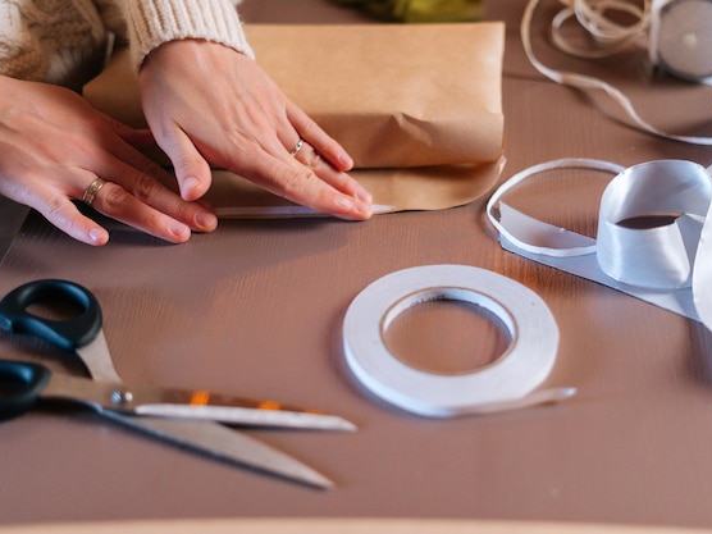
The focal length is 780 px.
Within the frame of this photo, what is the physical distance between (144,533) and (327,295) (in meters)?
0.21

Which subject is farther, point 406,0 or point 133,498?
point 406,0

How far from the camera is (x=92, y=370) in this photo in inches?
19.7

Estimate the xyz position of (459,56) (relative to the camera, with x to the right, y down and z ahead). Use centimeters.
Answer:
(10, -20, 73)

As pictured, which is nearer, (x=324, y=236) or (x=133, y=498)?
(x=133, y=498)

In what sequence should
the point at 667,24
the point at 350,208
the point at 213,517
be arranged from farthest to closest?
the point at 667,24, the point at 350,208, the point at 213,517

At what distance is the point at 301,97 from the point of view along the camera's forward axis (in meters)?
0.69

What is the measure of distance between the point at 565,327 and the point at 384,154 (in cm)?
23

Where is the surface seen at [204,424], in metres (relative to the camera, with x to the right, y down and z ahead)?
(-0.09, 0.09, 0.46)

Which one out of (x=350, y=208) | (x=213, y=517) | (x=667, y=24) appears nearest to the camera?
(x=213, y=517)

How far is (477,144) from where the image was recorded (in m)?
0.66

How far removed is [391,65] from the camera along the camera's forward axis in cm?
72

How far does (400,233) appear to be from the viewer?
62 cm

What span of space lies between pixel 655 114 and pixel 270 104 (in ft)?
1.22

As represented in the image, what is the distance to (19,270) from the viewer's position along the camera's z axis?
0.60 meters

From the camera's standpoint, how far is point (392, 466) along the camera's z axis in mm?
447

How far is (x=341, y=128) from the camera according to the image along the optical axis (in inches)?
26.5

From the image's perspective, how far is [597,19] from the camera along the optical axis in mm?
880

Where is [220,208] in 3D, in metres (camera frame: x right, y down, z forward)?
(-0.11, -0.05, 0.65)

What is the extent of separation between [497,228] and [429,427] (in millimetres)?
207

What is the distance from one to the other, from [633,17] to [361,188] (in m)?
0.46

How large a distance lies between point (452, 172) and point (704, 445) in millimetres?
323

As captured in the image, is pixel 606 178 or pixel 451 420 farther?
pixel 606 178
